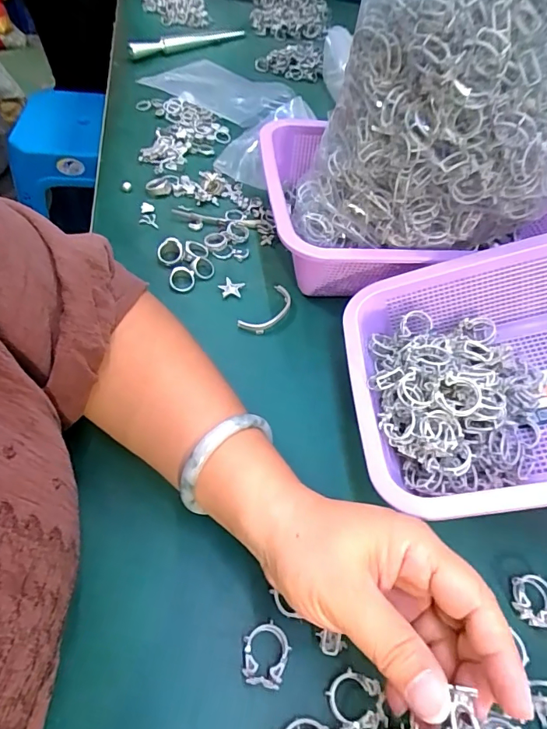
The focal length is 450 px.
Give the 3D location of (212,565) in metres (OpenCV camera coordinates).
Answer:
(-0.039, 0.128, 0.291)

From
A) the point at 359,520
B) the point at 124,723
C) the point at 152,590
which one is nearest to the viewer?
the point at 359,520

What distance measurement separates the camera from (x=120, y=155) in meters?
0.53

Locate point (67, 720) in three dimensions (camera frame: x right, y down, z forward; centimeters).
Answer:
(-10.6, 18.3, 23.5)

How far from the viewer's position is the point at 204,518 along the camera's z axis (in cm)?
30.3

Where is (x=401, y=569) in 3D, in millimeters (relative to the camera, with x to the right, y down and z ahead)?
(57, 91, 203)

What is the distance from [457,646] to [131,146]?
0.58 metres

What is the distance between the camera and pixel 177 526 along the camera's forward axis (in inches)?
11.79

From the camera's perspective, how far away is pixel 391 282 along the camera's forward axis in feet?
1.19

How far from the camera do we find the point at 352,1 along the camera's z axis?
879mm

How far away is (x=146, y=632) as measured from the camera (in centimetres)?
26.7

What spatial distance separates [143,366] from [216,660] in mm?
176

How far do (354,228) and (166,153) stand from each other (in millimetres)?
276

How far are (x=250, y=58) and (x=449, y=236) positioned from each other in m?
0.55

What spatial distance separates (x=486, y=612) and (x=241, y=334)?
279 mm

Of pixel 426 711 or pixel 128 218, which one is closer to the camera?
pixel 426 711

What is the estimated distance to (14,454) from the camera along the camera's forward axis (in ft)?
0.67

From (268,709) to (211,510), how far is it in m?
0.11

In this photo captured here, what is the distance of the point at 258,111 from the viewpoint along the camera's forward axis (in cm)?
61.3

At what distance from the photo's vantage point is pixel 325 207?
1.293ft

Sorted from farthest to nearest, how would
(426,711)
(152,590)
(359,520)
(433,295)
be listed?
(433,295)
(152,590)
(359,520)
(426,711)

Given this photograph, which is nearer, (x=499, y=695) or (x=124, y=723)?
(x=499, y=695)

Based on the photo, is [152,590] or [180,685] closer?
[180,685]
